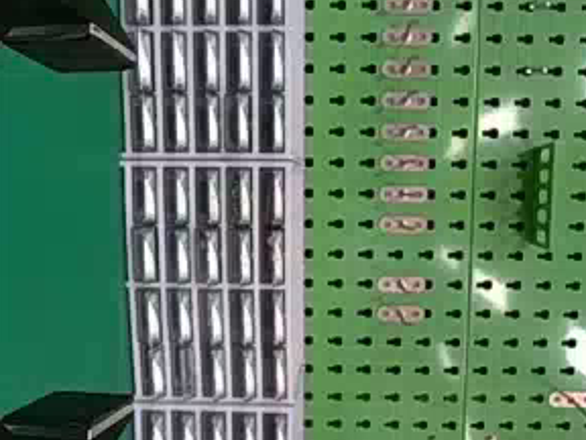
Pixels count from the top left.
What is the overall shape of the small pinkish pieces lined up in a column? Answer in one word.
Oblong
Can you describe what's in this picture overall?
A green panel full of dark keyhole-like slots fills the right side, with a column of small pinkish pieces attached to it and a small green holder further right. In the middle is a pale grey grid of shiny, metallic-looking compartments. Dark gripper fingers poke in at the left, over a plain green area.
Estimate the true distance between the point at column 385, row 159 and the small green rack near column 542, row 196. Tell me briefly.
Roughly 10.0 inches in a straight line.
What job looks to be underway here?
Possibly handling small parts on a board
